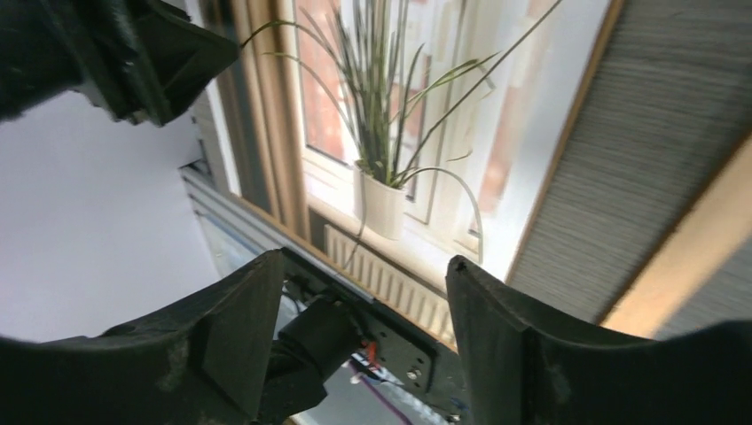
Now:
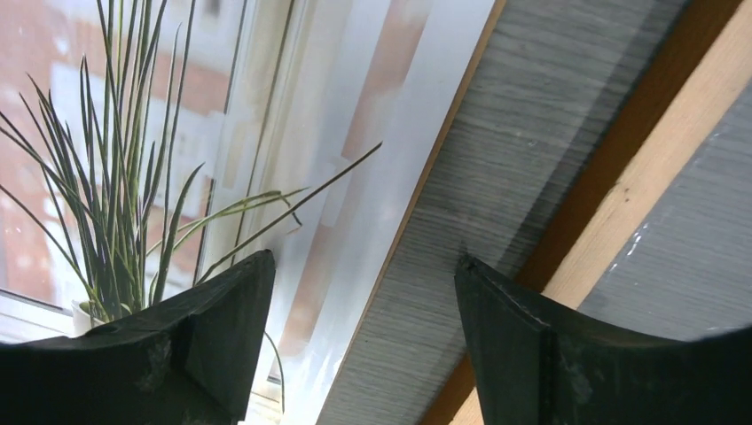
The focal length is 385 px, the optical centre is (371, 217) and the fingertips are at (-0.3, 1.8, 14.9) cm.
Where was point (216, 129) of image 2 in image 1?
[431, 12]
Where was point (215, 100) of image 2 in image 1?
out of view
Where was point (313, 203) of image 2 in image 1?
[503, 66]
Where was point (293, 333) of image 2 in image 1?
[487, 190]
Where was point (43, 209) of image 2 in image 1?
[337, 93]
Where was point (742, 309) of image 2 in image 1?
out of view
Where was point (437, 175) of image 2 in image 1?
[629, 21]
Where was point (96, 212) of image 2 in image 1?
[362, 92]
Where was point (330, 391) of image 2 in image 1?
[520, 253]
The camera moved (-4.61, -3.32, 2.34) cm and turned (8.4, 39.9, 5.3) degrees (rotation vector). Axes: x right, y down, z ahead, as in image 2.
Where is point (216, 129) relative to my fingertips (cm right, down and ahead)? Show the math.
In image 1: (431, 12)
Lens distortion: small
With the camera's turn undone = (431, 12) rotated by (-8.4, -39.9, -5.3) degrees = (125, 63)
Shift in x = 125 - 216 = -91 px
Pixels from centre = 125 - 371 = -246 px
Depth = (focal length * move right - pixels from centre * move ahead) / shift = (385 * (-4.61) - (-246) * 2.34) / (-91) = (-1774.85 - (-575.64)) / (-91) = -1199.21 / (-91) = 13.2 cm
Right of the camera = (x - centre x) * depth / focal length = (216 - 371) * 13.2 / 385 = -5.3 cm
Down from the camera = (y - centre y) * depth / focal length = (129 - 217) * 13.2 / 385 = -3.0 cm
From the fingertips = (right, down, depth) - fingertips = (-5.3, -3.0, 13.2) - (-0.3, 1.8, 14.9) = (-5.0, -4.8, -1.7) cm
Would closing now pinch that exact spot? no
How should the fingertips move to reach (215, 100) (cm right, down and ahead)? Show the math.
In image 1: out of view, so can't triangulate
Depth ~ 13.0 cm
Right of the camera = (x - centre x) * depth / focal length = (215 - 371) * 13.0 / 385 = -5.3 cm
Down from the camera = (y - centre y) * depth / focal length = (100 - 217) * 13.0 / 385 = -4.0 cm
From the fingertips = (right, down, depth) - fingertips = (-5.3, -4.0, 13.0) - (-0.3, 1.8, 14.9) = (-5.0, -5.8, -1.9) cm
Would closing now pinch that exact spot? no
